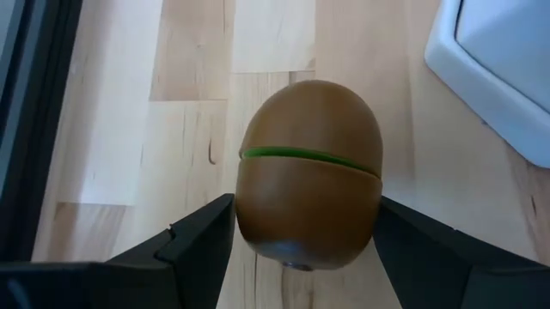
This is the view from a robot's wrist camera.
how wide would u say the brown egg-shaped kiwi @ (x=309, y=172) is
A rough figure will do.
The estimated width of the brown egg-shaped kiwi @ (x=309, y=172) is 0.05 m.
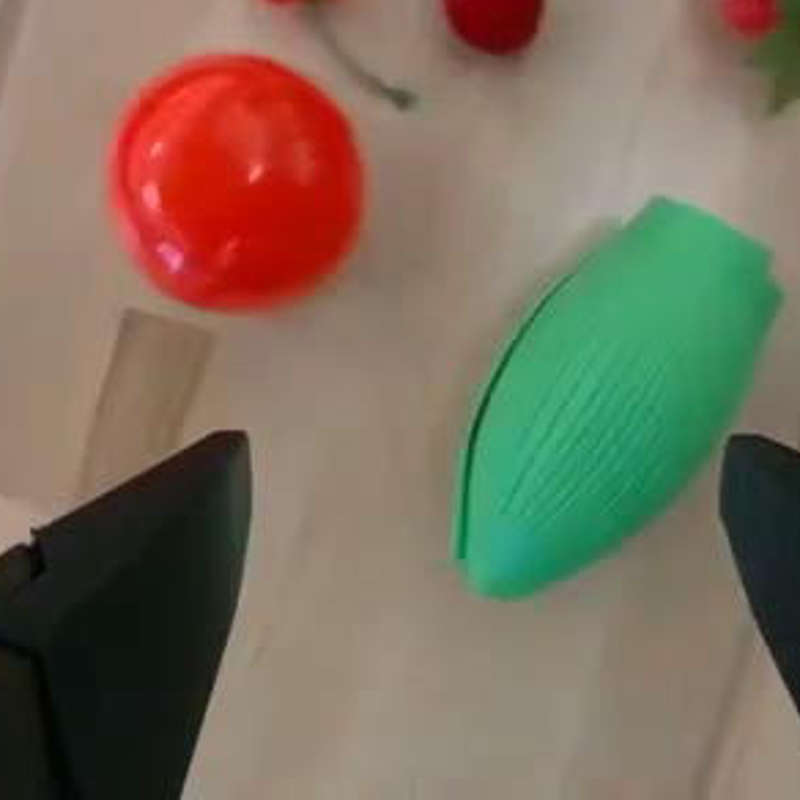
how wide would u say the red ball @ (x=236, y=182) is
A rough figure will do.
The estimated width of the red ball @ (x=236, y=182) is 0.05 m.
